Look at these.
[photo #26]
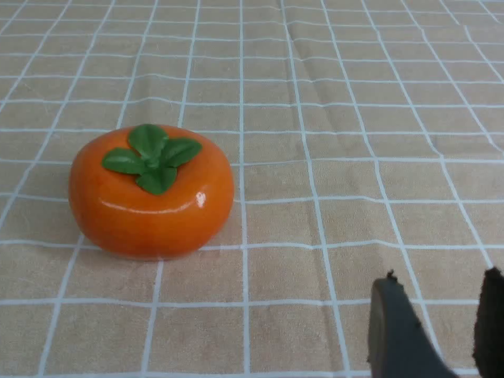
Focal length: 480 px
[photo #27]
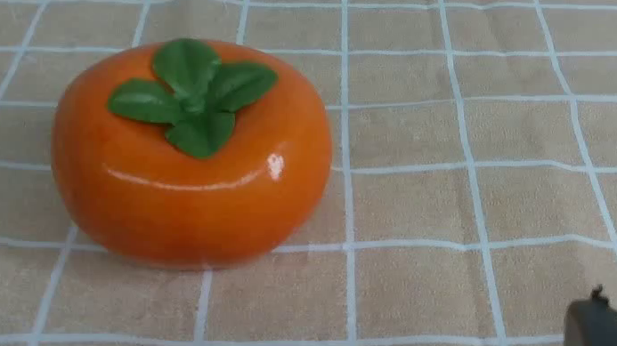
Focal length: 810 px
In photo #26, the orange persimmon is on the left.
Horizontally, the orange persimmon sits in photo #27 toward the left.
